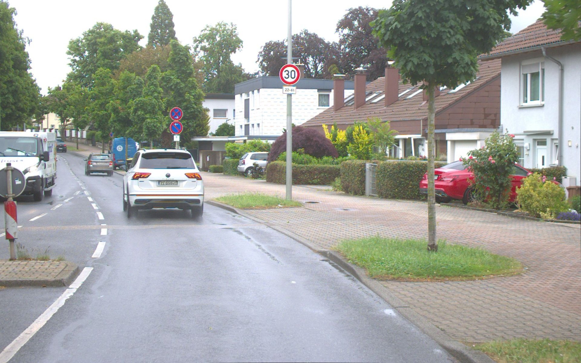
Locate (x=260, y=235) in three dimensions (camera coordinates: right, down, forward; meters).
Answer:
(-0.54, 1.09, 19.77)

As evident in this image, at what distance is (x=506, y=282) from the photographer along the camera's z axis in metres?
13.0

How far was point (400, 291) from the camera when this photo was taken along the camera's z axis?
11983 mm

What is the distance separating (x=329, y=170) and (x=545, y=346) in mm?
38302

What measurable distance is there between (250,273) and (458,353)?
6.17 metres

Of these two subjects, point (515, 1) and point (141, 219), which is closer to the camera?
point (515, 1)

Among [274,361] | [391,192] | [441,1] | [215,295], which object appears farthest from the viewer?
[391,192]

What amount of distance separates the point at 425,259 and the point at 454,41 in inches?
120

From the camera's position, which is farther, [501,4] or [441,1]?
[501,4]

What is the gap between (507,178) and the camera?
89.4ft

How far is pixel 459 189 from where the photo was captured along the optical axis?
2928 centimetres

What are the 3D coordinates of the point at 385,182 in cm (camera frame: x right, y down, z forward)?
(305, 14, 3264)

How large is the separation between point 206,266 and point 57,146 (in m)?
21.6

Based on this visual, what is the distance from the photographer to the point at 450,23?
48.1 feet

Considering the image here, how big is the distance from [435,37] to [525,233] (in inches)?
254

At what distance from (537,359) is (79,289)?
597 centimetres

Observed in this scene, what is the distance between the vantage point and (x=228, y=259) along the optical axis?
15288mm

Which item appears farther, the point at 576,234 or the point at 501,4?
the point at 576,234

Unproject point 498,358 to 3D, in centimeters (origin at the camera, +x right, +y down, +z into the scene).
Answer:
(157, 135, 777)

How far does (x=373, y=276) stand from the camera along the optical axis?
12962 mm

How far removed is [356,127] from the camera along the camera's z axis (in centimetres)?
5190

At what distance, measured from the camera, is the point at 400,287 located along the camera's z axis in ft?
40.4

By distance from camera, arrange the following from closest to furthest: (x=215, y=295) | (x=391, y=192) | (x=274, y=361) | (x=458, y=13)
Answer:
(x=274, y=361), (x=215, y=295), (x=458, y=13), (x=391, y=192)
